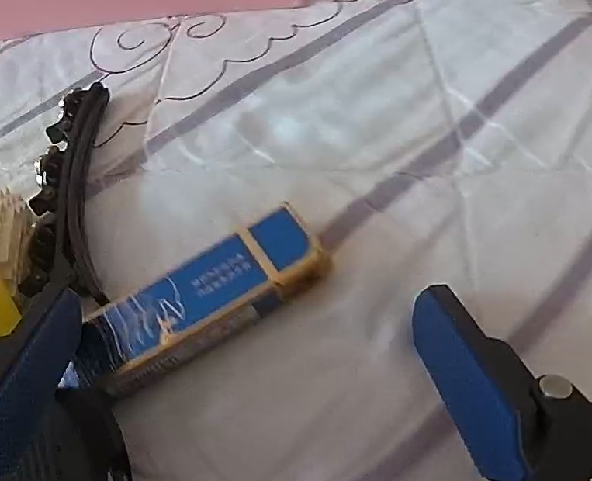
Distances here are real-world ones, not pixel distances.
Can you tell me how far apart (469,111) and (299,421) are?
4.51 inches

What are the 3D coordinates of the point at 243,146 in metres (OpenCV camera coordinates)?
(-0.017, -0.031, 0.156)

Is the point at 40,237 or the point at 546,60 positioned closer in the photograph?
the point at 40,237

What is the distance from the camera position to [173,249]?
140mm

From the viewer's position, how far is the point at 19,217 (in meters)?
0.14

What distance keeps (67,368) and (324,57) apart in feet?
0.46

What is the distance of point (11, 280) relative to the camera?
0.13 meters

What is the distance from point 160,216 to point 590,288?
0.13 metres

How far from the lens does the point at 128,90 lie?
0.18m

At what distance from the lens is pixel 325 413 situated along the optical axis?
0.371ft

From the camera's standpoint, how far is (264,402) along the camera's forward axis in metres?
0.12

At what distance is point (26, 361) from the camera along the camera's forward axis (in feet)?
0.26

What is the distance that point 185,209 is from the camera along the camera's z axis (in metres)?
0.15

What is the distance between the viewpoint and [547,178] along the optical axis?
5.49 inches

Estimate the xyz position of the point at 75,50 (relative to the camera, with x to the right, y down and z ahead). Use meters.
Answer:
(-0.104, -0.088, 0.197)

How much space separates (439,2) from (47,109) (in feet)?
0.59

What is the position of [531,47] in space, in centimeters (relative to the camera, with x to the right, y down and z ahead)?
(10.0, -7.5, 16.9)

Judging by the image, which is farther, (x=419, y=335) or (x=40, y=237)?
(x=40, y=237)

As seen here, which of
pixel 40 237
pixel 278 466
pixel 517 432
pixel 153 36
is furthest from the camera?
pixel 153 36

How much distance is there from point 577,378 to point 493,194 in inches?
2.43

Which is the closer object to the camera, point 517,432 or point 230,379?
point 517,432

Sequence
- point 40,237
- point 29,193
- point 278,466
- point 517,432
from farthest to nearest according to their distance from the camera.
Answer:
point 29,193 → point 40,237 → point 278,466 → point 517,432

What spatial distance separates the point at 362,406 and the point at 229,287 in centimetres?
4.5
